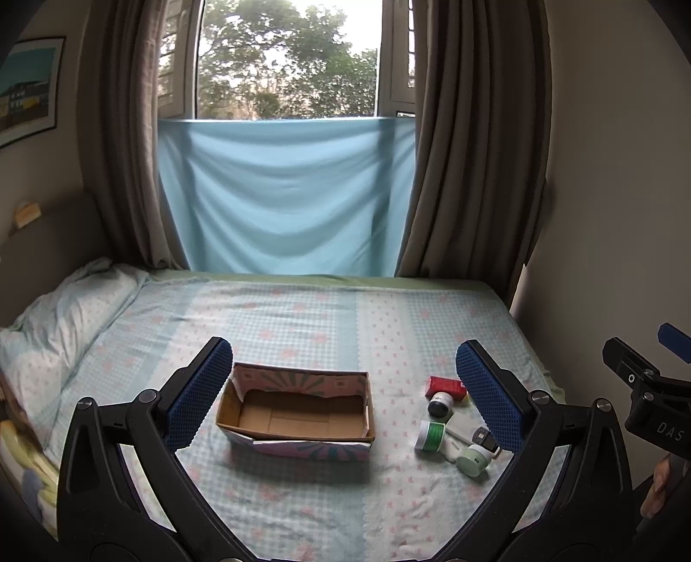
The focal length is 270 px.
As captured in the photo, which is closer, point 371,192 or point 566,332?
point 566,332

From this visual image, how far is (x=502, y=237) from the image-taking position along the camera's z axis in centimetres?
94.0

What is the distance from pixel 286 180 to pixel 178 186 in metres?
0.55

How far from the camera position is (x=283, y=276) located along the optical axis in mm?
1088

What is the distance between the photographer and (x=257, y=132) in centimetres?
95.3

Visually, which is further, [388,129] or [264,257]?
[264,257]

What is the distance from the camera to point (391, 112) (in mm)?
960

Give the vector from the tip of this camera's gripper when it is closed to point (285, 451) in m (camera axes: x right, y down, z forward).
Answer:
(-0.124, 0.340, 0.316)

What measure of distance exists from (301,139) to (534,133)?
3.007ft

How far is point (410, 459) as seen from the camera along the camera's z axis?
0.46 m

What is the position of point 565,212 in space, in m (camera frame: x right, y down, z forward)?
(0.767, -0.198, 0.682)

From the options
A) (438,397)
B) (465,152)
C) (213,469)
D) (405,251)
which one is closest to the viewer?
(213,469)

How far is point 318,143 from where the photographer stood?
38.37 inches

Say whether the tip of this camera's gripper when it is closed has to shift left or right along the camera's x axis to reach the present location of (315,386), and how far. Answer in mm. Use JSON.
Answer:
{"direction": "left", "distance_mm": 71}

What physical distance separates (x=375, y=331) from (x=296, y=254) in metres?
0.54

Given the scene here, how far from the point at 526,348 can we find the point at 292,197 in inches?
41.62

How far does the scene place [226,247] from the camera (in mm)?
1169

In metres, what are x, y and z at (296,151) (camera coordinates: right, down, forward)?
(-0.198, -0.468, 0.986)

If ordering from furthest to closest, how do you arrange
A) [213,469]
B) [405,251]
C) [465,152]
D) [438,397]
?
[405,251] → [465,152] → [438,397] → [213,469]

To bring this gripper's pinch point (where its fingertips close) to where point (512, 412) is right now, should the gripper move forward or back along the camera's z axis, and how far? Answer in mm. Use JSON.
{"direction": "back", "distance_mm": 62}

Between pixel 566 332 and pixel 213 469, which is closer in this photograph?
pixel 213 469

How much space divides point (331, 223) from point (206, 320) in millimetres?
631

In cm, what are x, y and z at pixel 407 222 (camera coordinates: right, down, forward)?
(24.1, -18.3, 102.7)

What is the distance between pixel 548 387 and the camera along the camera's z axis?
0.56 metres

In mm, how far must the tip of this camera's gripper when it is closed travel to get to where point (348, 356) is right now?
649

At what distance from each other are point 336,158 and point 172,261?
0.91 m

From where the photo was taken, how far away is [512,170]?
82.8cm
